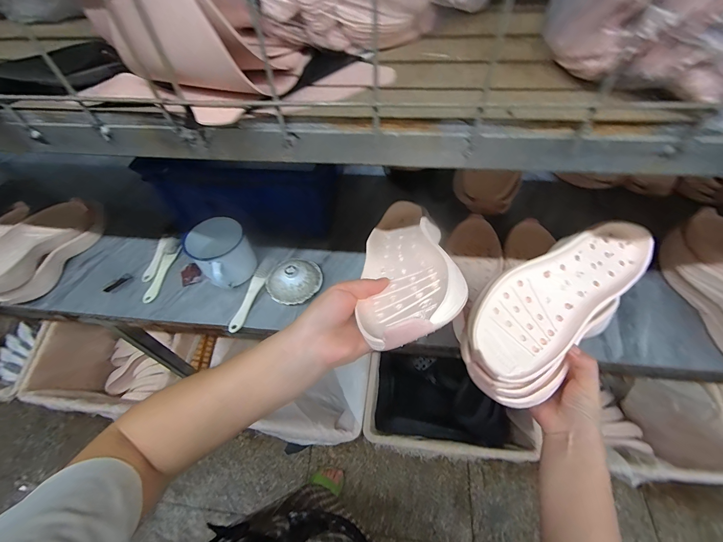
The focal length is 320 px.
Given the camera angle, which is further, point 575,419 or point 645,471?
point 645,471

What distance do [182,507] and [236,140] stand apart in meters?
1.555

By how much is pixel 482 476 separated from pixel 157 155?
4.655ft

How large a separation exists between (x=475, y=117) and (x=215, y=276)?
478 mm

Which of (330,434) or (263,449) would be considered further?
(263,449)

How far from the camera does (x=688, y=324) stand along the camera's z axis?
51.3 cm

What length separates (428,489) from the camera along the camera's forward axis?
3.866 feet

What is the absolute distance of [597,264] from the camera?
0.388m

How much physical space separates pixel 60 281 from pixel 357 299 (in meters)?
0.694

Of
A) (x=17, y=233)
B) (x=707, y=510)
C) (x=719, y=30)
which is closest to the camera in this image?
(x=719, y=30)

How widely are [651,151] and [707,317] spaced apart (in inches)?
19.01

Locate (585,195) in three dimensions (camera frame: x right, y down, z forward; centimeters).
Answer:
(51.3, -17.4, 72.4)

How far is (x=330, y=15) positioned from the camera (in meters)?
0.252

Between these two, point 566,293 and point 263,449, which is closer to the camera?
point 566,293

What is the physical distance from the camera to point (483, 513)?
3.759ft

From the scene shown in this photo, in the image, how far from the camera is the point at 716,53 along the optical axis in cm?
17.5

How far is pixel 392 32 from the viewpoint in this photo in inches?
10.94

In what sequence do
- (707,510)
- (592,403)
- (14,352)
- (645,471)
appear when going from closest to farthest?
(592,403)
(645,471)
(707,510)
(14,352)

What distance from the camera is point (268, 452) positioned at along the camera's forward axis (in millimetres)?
1305

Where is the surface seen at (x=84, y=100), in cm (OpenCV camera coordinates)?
(-20.7, -12.7, 23.6)

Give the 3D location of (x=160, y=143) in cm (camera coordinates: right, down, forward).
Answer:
(-16.3, -10.3, 25.6)

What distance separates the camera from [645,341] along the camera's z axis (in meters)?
0.503

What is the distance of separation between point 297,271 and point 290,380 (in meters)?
0.313
